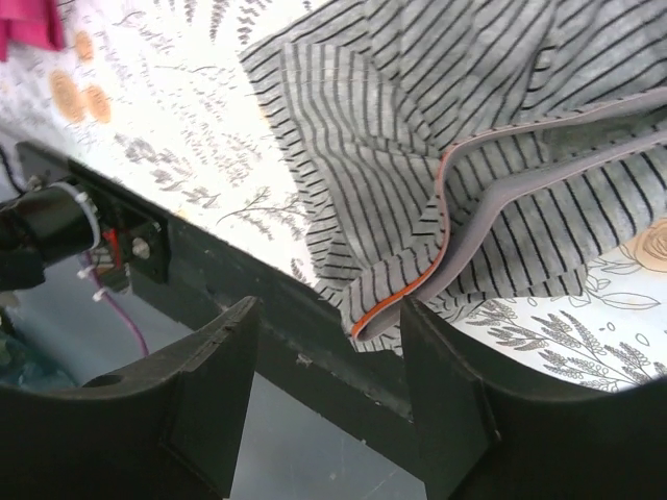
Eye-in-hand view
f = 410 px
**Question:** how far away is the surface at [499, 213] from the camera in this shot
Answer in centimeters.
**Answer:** It's roughly 15.8 cm from the lens.

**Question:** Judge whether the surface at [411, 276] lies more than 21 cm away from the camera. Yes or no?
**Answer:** no

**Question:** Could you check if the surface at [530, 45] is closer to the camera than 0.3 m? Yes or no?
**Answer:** yes

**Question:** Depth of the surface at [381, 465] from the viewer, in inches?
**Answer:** The depth is 12.8 in.

